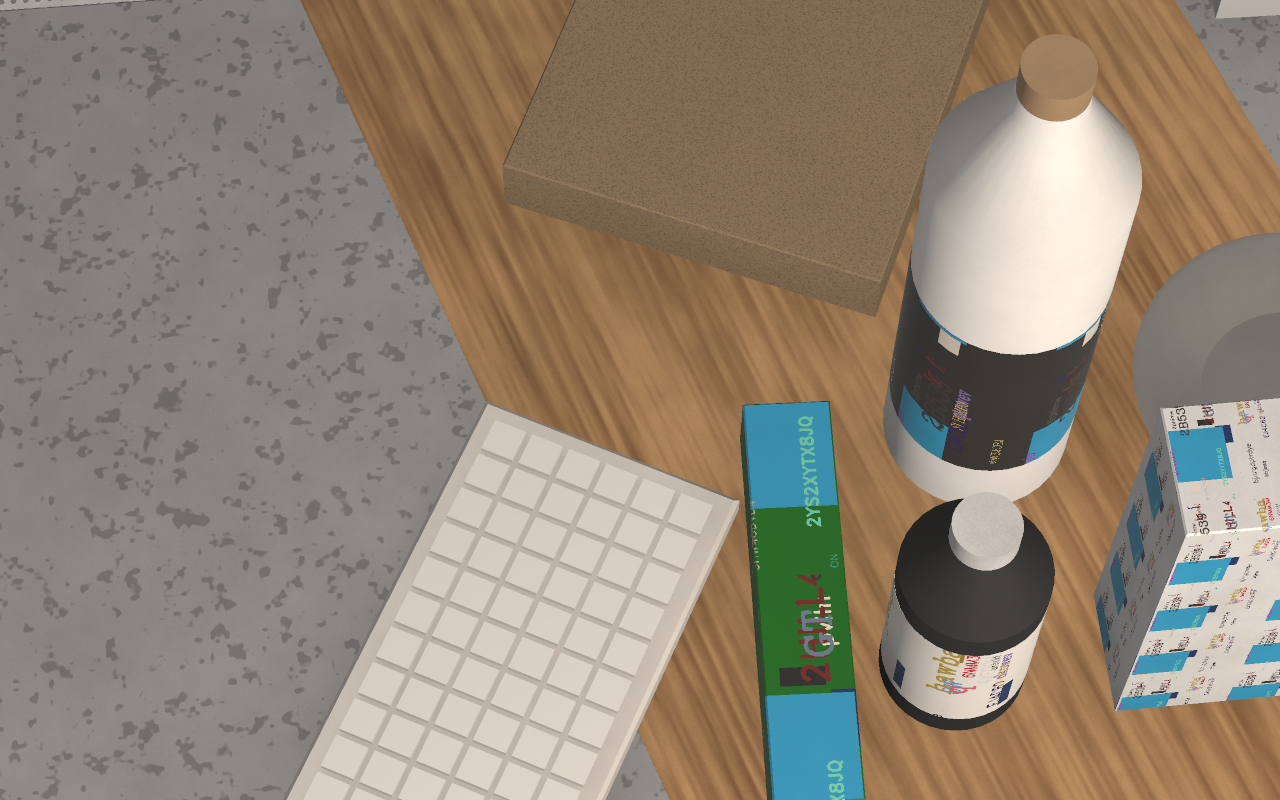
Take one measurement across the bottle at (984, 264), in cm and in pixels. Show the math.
Physical size: about 8.5 cm
Endpoints: (911, 251), (1112, 287)
Size in the image = sqrt((1112 - 911)^2 + (287 - 251)^2) = 204 px
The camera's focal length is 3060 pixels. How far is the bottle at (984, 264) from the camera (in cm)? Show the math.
Distance = focal length * physical size / size in the image = 3060 * 8.5 / 204 = 127.5 cm
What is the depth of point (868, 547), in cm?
142.9
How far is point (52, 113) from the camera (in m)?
1.533
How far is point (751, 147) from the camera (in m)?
1.484
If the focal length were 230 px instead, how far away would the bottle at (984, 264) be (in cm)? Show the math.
Distance = focal length * physical size / size in the image = 230 * 8.5 / 204 = 9.6 cm
